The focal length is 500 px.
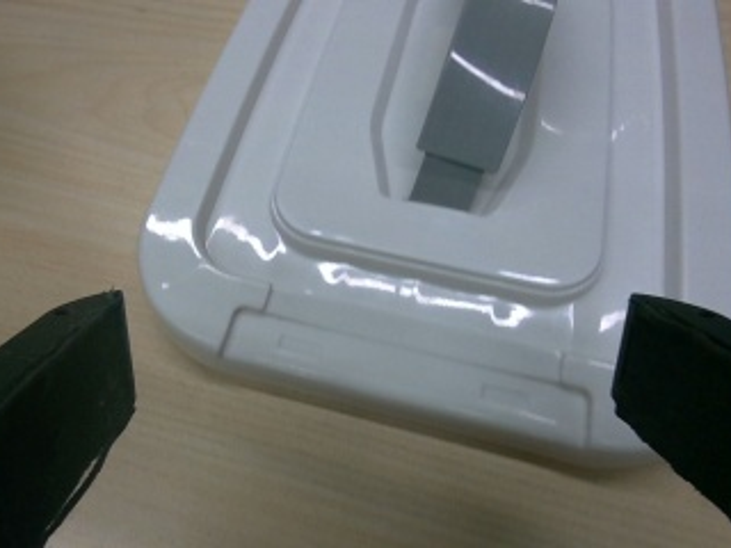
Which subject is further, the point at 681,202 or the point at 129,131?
the point at 129,131

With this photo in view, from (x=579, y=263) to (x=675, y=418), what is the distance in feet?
0.230

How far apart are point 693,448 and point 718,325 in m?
0.018

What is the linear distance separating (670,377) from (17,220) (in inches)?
7.14

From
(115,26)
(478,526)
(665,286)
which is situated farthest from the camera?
(115,26)

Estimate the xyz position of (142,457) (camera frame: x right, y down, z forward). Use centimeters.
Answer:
(-5.8, 4.8, 12.4)

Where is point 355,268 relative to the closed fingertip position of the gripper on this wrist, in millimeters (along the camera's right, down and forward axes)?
(-3, -8, 31)

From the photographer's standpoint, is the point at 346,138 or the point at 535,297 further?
the point at 346,138

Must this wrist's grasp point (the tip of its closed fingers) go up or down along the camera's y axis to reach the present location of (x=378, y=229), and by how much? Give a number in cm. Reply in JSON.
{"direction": "up", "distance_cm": 1.9}

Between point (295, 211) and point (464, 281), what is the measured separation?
52 mm

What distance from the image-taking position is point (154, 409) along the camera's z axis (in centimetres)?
13.0

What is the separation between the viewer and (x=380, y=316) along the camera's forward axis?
0.442ft

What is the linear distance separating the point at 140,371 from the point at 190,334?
22 millimetres

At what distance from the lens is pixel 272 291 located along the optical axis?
0.134 m

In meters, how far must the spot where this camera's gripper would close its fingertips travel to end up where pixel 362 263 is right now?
0.032

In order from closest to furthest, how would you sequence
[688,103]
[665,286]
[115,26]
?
1. [665,286]
2. [688,103]
3. [115,26]

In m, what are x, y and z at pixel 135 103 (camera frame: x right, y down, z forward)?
(-0.086, -0.064, 0.179)

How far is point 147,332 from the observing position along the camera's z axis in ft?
0.458

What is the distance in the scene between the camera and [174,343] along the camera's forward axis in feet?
0.454

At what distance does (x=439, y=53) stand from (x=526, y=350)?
0.113 m

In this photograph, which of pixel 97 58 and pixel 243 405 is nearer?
pixel 243 405

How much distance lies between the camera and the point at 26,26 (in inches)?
7.78

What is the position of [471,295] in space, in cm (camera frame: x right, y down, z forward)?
(2.9, 0.6, 14.1)

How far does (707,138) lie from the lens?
16.4cm

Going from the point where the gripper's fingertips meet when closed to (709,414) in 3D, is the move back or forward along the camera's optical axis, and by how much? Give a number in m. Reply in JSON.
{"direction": "back", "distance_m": 0.042}

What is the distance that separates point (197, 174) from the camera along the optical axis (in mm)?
149

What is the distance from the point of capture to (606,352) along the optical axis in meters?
0.134
